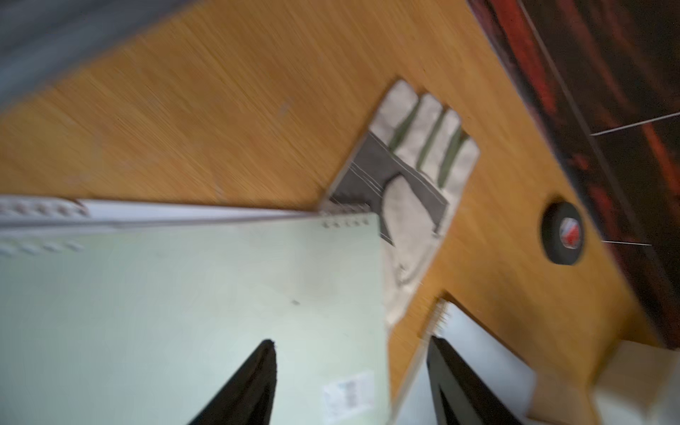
Given the gripper's current pointing direction, how far ahead of the fingertips is the small notebook near [138, 313] in centimeters? No need to be exact. -> 5 centimetres
Is the small notebook near [138, 313] left or right of the robot hand? -> left
